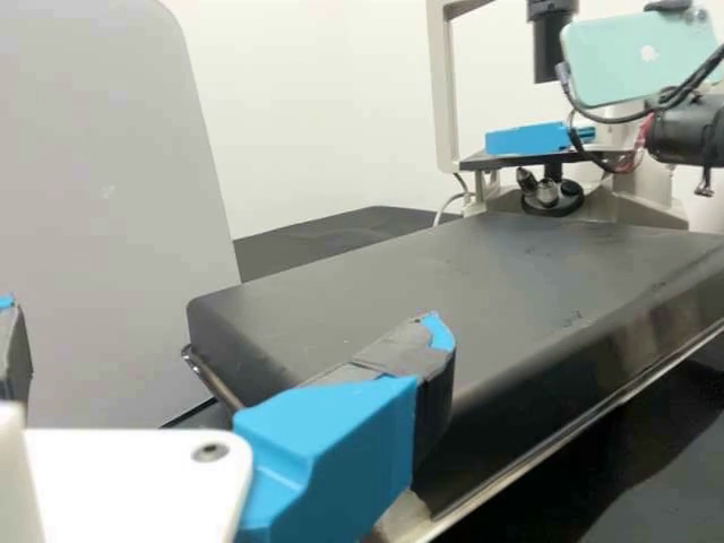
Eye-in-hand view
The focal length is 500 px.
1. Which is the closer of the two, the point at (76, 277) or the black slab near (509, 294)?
The black slab near (509, 294).
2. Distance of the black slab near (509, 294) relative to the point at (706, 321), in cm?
13.0 cm.
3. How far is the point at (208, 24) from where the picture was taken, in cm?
109.7 cm.
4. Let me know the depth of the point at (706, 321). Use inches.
13.3 in.
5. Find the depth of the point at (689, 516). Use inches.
11.1 in.
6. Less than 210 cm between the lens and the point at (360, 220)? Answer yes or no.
Yes.
